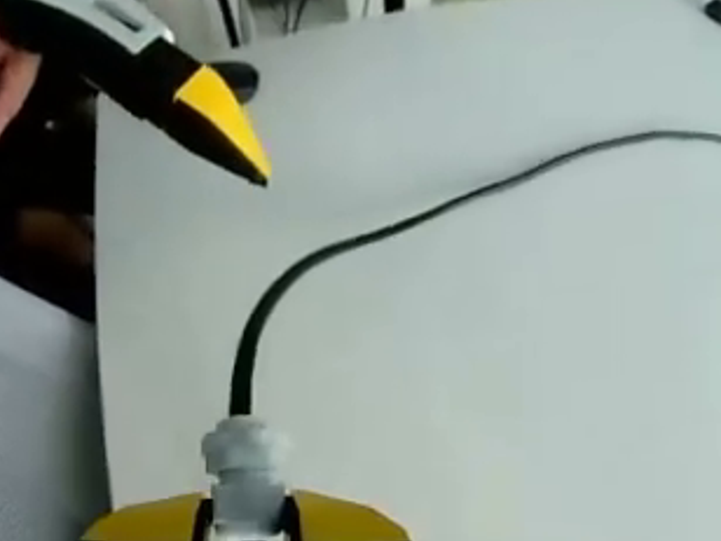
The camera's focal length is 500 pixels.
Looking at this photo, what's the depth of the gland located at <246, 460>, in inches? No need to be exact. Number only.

4

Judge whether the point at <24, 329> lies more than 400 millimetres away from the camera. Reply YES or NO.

NO

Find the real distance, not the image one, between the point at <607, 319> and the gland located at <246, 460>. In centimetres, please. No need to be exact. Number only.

26

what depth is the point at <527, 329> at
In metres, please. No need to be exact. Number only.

0.29

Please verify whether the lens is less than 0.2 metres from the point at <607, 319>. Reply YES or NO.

NO

